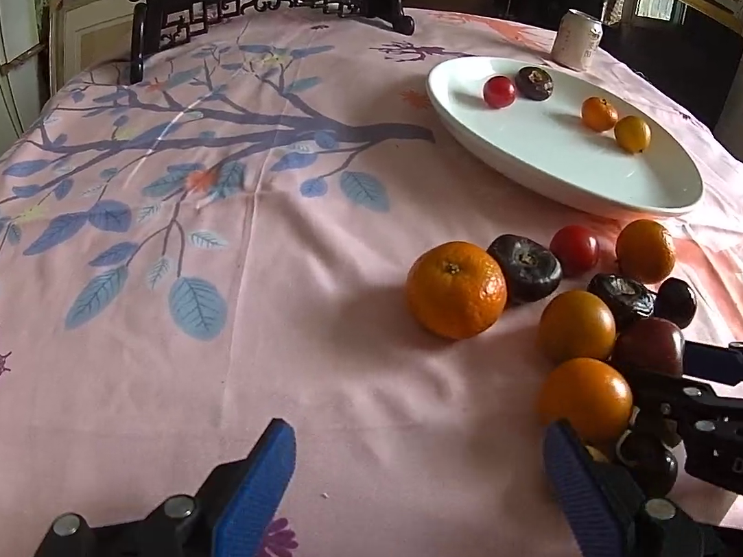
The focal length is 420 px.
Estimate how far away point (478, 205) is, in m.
0.26
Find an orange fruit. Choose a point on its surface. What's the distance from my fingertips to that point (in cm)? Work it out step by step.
Where the fingertips would meet: at (416, 423), depth ≈ 13.1 cm
Orange fruit: at (457, 291), depth ≈ 17.6 cm
Ahead = object depth - fingertip depth = 17.6 - 13.1 = 4.5 cm
Right of the fingertips ≈ 1.7 cm
Down from the fingertips ≈ -4.4 cm
Distance = sqrt(ahead^2 + right^2 + down^2) = sqrt(4.5^2 + 1.7^2 + (-4.4)^2) = 6.5 cm
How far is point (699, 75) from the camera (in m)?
1.10
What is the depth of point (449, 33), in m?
0.53
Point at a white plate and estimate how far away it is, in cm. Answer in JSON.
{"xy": [541, 145], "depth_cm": 32.0}
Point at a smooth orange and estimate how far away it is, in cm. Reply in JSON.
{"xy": [632, 129], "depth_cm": 33.1}
